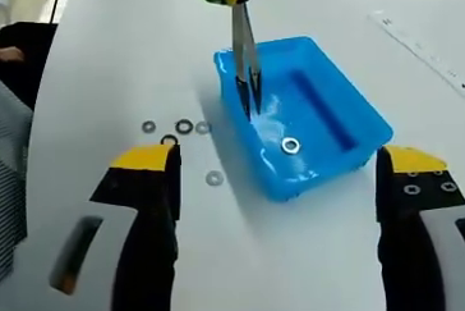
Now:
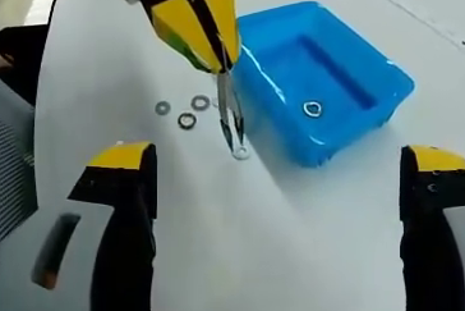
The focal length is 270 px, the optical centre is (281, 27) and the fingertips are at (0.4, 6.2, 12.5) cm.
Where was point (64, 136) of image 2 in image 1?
[58, 148]
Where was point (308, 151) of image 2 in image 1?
[279, 187]
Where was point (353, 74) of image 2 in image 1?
[337, 114]
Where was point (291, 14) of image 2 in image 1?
[286, 48]
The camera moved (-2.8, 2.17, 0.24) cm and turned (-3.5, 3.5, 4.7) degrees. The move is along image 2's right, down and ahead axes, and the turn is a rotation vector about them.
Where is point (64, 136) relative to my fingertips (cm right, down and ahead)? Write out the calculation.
In image 1: (58, 148)
Lens distortion: too large to triangulate
Estimated depth ≈ 18.5 cm
Right of the camera ≈ -21.3 cm
Down from the camera ≈ 10.6 cm
Offset = (right, down, depth) − fingertips = (-21.3, 10.6, 18.5) − (0.4, 6.2, 12.5) = (-21.7, 4.4, 6.0) cm
Between the fingers? no
